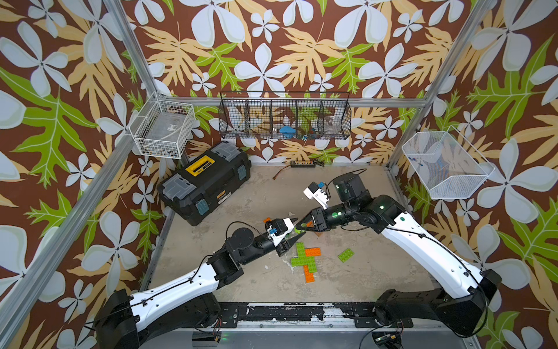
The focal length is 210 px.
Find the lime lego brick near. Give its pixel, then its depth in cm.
(345, 255), 90.1 cm
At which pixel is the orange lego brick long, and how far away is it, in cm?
(309, 277), 84.3 cm
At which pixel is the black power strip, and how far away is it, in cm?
(293, 164), 122.5 cm
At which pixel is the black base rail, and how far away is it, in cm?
(361, 315), 75.7 cm
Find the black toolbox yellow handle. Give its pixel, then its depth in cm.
(190, 193), 87.8 cm
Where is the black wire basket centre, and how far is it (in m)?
(263, 114), 1.002 m
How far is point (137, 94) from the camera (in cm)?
83.8
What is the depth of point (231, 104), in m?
0.936
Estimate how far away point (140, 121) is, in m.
0.810
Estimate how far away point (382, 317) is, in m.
0.656
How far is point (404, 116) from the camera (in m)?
1.028
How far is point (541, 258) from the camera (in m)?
0.531
